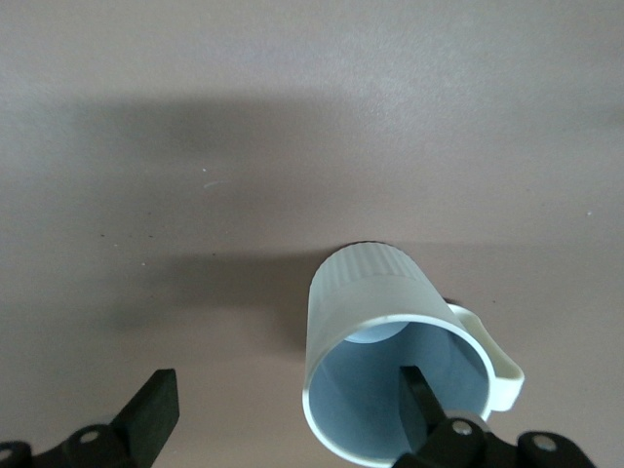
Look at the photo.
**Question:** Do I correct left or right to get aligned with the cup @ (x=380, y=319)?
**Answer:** right

